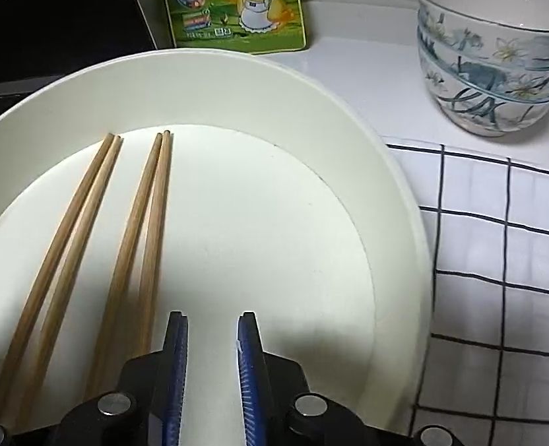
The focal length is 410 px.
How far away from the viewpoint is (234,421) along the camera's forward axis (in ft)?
0.56

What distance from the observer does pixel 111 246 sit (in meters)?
0.23

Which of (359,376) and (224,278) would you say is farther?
(224,278)

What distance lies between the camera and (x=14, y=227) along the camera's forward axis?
0.24 metres

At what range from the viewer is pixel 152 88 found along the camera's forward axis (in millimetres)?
249

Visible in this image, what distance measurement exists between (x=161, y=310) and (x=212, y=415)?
0.06m

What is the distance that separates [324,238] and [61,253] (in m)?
0.16

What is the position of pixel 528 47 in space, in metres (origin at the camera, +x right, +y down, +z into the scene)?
(0.152, -0.100, 0.187)

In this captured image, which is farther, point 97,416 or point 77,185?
point 77,185

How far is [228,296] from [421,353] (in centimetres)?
10.8

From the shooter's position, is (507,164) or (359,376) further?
(507,164)

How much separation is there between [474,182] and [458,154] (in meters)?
0.02

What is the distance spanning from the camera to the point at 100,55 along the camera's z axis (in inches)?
13.40

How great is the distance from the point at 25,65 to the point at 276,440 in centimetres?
45.5

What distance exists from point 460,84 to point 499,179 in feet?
0.21

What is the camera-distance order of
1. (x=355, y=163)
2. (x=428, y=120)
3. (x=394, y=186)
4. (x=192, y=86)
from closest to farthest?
1. (x=394, y=186)
2. (x=355, y=163)
3. (x=192, y=86)
4. (x=428, y=120)

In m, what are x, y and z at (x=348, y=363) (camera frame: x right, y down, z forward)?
(0.036, 0.064, 0.179)

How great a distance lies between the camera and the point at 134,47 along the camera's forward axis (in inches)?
12.95

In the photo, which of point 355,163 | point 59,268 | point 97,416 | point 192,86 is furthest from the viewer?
point 192,86

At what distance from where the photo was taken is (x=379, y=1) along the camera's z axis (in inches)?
12.81

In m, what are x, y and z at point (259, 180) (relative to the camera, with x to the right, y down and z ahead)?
(-0.009, -0.025, 0.241)

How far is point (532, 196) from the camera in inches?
8.94

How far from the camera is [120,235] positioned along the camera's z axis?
230mm
